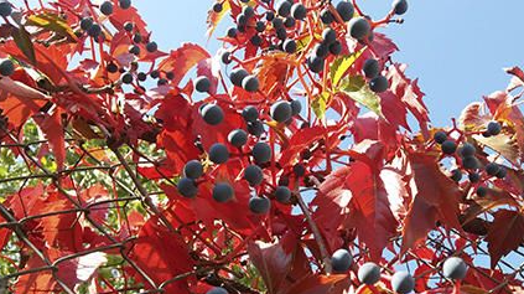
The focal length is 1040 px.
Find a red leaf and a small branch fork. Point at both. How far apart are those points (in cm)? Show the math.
Red leaf: at (371, 209), depth ~ 37.7 cm
Small branch fork: at (315, 232), depth ~ 38.3 cm
Offset in the image plane ~ 2.2 cm
Depth offset = 38.3 - 37.7 = 0.6 cm
Total distance = sqrt(offset in the image plane**2 + depth offset**2) = sqrt(2.2**2 + 0.6**2) = 2.3 cm
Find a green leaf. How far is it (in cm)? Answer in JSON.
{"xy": [51, 24], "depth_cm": 45.7}
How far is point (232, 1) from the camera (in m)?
0.54
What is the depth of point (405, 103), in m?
0.42
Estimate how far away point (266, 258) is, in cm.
34.8
